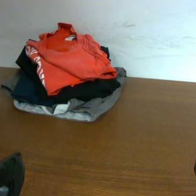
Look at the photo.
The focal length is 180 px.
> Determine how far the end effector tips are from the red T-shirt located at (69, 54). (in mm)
347
